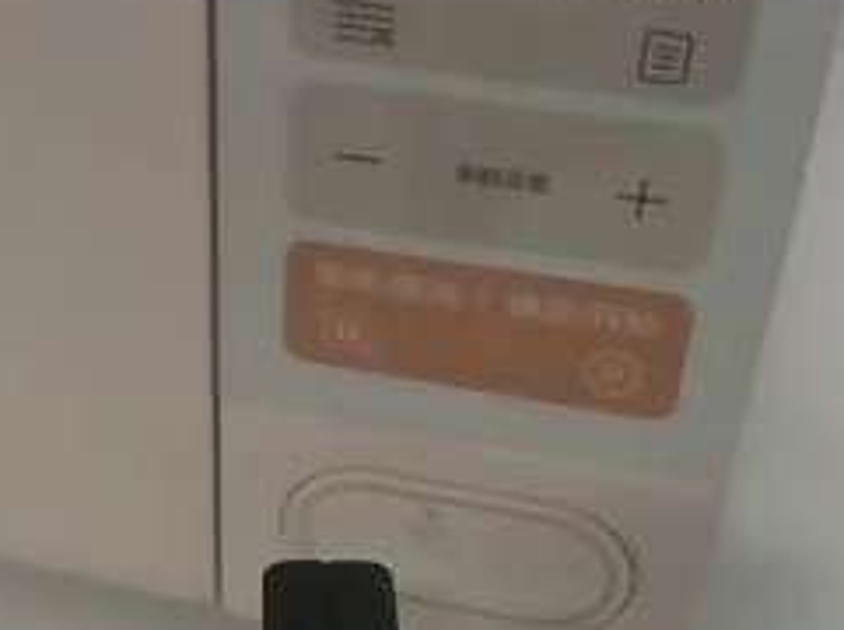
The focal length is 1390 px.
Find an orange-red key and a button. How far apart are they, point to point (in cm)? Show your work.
Orange-red key: pixel (492, 320), depth ~ 20.5 cm
Button: pixel (460, 547), depth ~ 23.1 cm
Gap in the image plane ~ 4.2 cm
Depth gap = 23.1 - 20.5 = 2.6 cm
Straight-line distance = sqrt(gap in the image plane**2 + depth gap**2) = sqrt(4.2**2 + 2.6**2) = 4.9 cm
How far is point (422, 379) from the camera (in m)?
0.21
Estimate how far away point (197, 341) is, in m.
0.22
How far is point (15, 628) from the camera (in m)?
0.27
